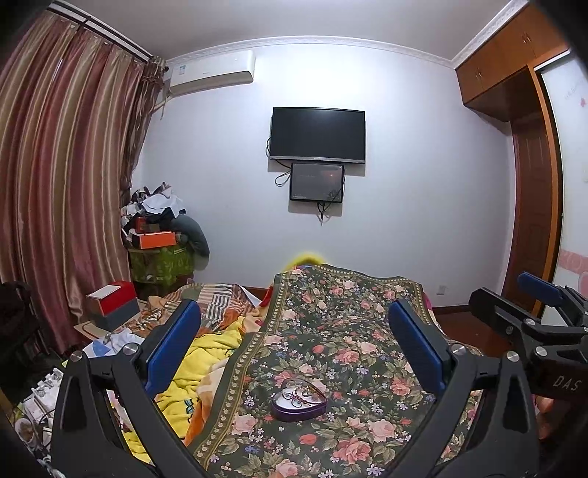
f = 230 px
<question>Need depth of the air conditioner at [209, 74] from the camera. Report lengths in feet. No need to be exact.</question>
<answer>5</answer>
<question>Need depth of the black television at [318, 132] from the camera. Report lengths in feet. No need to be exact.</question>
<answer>5</answer>
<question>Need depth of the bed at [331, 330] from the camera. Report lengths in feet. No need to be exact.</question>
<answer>2</answer>
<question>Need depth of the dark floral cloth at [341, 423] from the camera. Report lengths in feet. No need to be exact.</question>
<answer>1</answer>
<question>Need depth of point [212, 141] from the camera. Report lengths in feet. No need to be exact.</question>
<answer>6</answer>
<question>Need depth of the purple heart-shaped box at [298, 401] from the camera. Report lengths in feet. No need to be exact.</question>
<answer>1</answer>
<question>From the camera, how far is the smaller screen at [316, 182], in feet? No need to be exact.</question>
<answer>5</answer>
